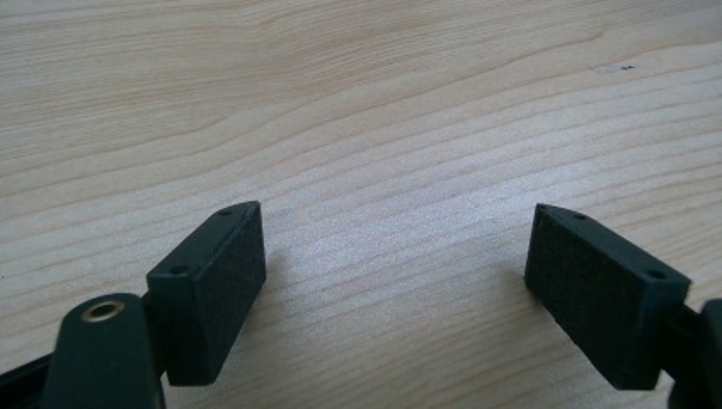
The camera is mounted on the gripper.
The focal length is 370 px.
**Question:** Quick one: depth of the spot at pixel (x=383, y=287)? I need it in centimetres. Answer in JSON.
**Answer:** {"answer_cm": 10.5}

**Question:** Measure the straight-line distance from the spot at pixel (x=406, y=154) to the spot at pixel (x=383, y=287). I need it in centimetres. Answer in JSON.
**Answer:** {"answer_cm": 5.0}

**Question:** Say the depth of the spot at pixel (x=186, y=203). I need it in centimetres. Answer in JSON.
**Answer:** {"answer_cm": 12.2}

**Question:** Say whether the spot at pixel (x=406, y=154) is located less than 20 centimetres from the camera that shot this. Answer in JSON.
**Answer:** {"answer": true}

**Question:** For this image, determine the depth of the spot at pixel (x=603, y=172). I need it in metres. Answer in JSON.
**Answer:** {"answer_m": 0.128}

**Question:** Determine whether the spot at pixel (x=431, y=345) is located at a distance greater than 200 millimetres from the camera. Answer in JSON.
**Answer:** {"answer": false}

